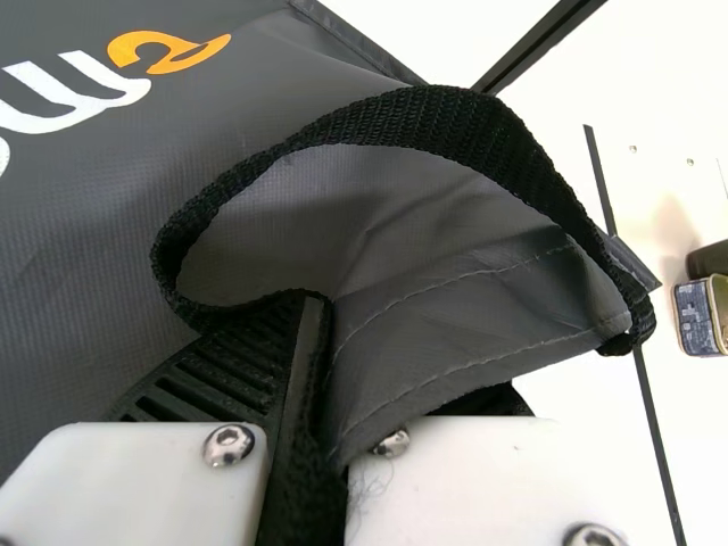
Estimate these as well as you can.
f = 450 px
[request] From the camera, how far is point column 580, row 390 (centimeters)?
[reply] approx. 45.8 centimeters
[request] How far away from the viewer does point column 498, row 69 sit (centimeters)?
[reply] approx. 46.3 centimeters
[request] Check whether the distance from the camera to point column 520, row 68 is below 60 centimeters. Answer yes or no.
[reply] yes
[request] What's the camera depth reading for point column 726, row 204 (centimeters)?
[reply] approx. 69.3 centimeters
[request] Estimate the camera's range to point column 625, row 440. (in centimeters)
[reply] approx. 46.6 centimeters
[request] From the camera, how far is point column 504, row 29 (centimeters)?
[reply] approx. 41.0 centimeters
[request] What's the as-the-crow-flies distance from point column 580, row 390 to point column 520, row 68 (centimeters)?
[reply] approx. 34.2 centimeters
